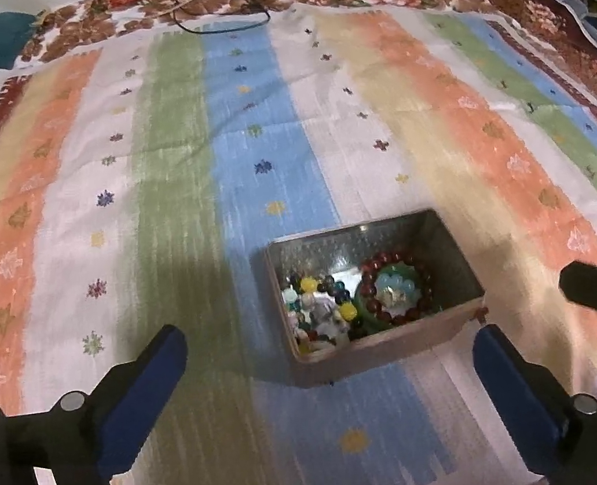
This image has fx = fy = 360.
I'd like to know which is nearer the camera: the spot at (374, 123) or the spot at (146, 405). spot at (146, 405)
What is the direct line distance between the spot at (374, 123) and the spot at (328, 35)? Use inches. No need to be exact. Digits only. 11
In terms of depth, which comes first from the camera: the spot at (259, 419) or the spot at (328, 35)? spot at (259, 419)
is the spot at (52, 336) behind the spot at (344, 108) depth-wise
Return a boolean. False
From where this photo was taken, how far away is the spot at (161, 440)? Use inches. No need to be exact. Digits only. 9
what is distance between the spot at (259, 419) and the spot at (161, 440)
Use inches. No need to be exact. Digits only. 3
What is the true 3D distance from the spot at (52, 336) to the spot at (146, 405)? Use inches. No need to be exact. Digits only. 10
